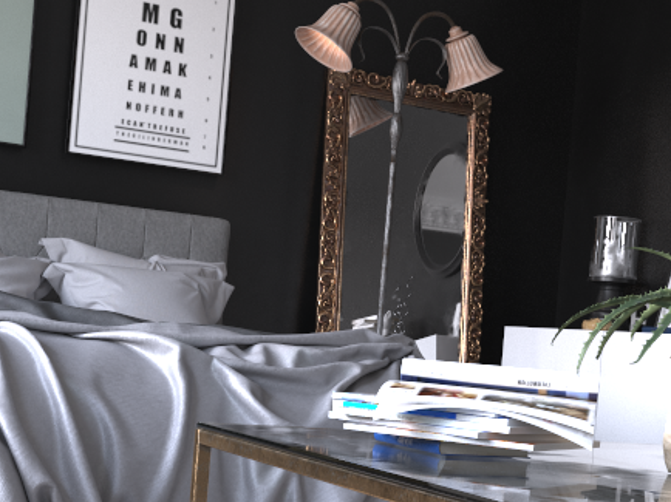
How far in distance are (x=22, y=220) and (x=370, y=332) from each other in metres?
2.31

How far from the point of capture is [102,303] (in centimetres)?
620

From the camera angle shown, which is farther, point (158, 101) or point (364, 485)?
point (158, 101)

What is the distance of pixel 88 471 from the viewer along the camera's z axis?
3.90 m

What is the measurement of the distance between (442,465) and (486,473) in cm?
9

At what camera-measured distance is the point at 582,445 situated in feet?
6.28

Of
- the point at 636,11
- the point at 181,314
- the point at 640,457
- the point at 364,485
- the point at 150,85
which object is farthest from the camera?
the point at 636,11

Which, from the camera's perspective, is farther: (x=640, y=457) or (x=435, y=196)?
(x=435, y=196)

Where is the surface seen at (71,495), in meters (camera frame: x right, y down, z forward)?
(-0.73, 0.68, 3.89)

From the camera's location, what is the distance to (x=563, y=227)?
8.04 meters

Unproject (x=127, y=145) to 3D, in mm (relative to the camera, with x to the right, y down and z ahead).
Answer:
(-1003, -505, 6976)

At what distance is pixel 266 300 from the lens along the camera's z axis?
7292 mm

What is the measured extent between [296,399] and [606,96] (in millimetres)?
3975

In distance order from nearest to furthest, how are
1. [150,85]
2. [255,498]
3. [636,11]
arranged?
1. [255,498]
2. [150,85]
3. [636,11]

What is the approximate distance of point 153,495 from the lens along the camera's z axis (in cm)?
404

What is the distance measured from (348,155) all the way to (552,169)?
1.33m

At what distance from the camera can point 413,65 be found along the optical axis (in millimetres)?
7671

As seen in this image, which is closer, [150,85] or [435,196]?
[150,85]

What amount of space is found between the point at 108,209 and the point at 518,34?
8.61ft

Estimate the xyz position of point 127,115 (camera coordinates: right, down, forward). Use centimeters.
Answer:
(-100, -66, 698)

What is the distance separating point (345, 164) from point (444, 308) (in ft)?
3.13

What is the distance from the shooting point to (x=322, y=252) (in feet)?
24.0

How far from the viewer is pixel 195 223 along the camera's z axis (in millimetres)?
6988
